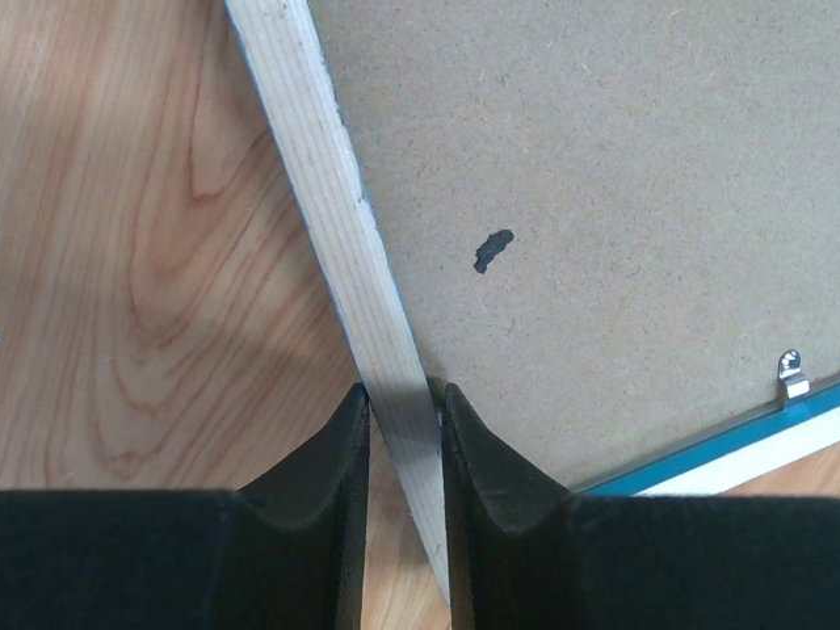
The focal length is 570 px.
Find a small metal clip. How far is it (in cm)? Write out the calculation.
Pixel: (794, 381)
Endpoints: (783, 354), (798, 398)
Size in pixels = sqrt((798 - 783)^2 + (398 - 354)^2) = 46 px
True size ≈ 1.5 cm
Depth = focal length * true size / size in pixels = 570 * 1.5 / 46 = 18.6 cm
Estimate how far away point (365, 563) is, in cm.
8.7
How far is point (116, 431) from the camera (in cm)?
14.4
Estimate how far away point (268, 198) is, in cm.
13.4
